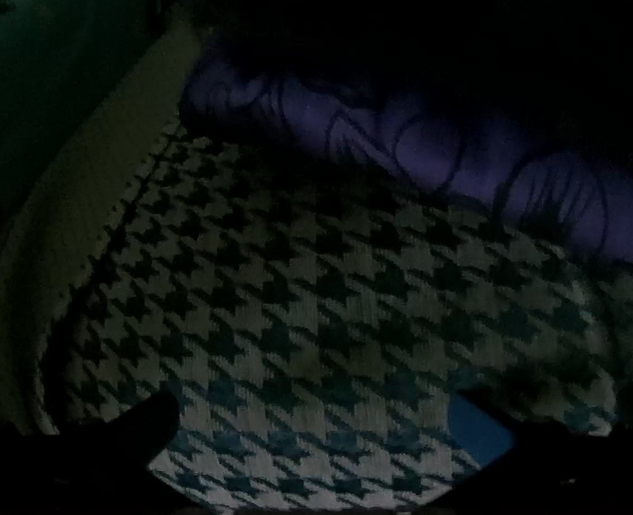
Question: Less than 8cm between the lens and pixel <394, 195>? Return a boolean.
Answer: false

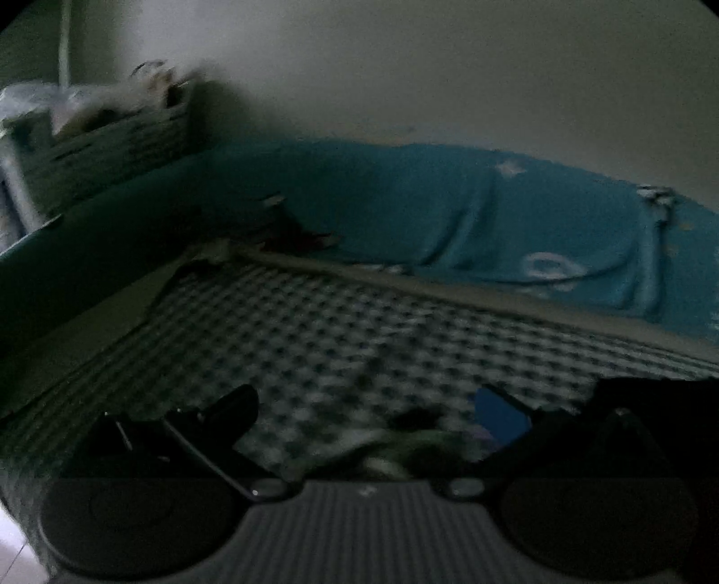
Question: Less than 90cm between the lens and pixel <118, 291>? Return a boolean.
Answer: true

